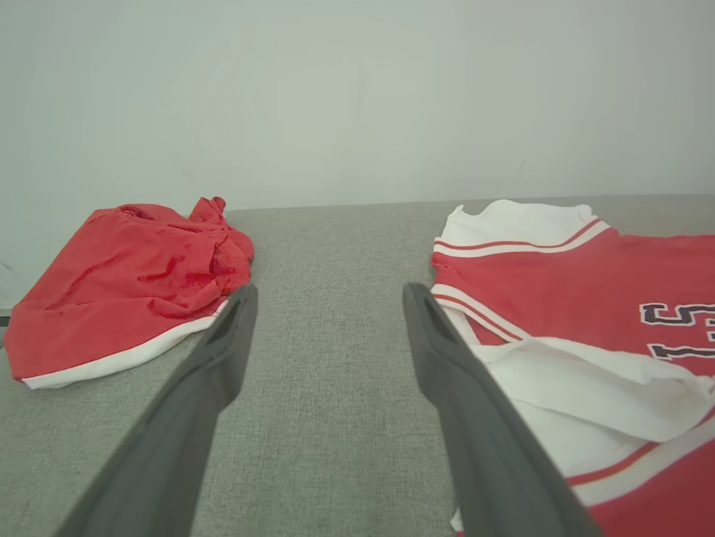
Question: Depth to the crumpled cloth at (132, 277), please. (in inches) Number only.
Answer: 10.9

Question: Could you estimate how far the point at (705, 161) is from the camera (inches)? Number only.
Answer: 25.2

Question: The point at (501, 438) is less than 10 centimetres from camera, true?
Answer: Yes

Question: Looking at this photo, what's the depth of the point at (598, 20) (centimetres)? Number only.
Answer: 54.1

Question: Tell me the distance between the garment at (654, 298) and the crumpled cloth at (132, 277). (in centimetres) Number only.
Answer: 40.4

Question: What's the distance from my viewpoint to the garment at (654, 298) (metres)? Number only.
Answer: 0.278

